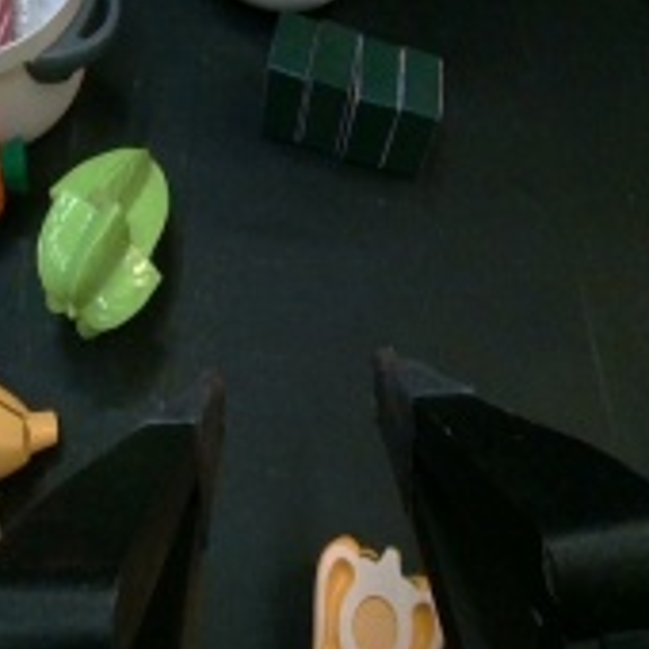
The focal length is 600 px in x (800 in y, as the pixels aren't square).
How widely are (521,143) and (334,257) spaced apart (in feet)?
0.42

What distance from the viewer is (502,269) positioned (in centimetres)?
30.4

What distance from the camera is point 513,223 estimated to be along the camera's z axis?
316mm

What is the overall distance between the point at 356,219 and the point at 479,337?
7.2 centimetres

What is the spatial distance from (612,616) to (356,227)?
23.1cm

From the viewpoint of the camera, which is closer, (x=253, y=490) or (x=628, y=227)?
(x=253, y=490)

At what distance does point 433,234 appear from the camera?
304 millimetres

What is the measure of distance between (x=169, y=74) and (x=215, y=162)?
0.158ft

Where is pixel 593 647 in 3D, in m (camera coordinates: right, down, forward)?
(0.032, 0.029, 0.074)

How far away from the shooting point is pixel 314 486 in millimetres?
244

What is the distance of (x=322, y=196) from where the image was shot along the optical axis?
0.978 ft

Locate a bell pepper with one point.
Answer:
(376, 643)

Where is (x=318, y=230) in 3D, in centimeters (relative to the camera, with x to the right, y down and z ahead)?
(-0.3, -3.4, 29.0)

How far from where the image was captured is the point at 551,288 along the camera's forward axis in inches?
11.96

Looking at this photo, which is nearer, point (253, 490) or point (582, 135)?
point (253, 490)

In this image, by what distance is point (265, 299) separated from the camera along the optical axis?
0.890 feet

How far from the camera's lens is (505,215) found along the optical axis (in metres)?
0.32

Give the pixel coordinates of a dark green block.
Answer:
(353, 93)
